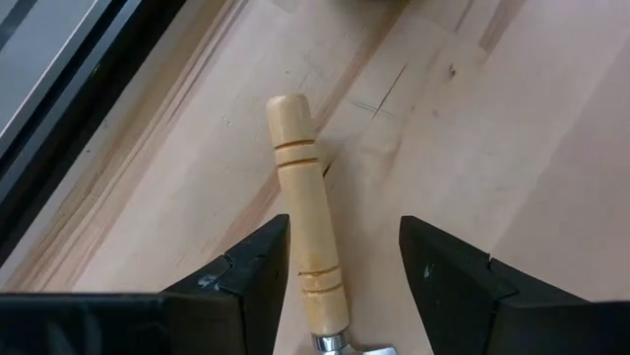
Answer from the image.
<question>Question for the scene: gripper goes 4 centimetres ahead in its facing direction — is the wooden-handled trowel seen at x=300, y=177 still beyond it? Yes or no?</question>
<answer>no</answer>
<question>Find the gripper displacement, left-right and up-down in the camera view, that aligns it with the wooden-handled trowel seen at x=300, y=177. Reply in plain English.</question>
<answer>Adjust 1.7 centimetres left and 1.3 centimetres up.</answer>
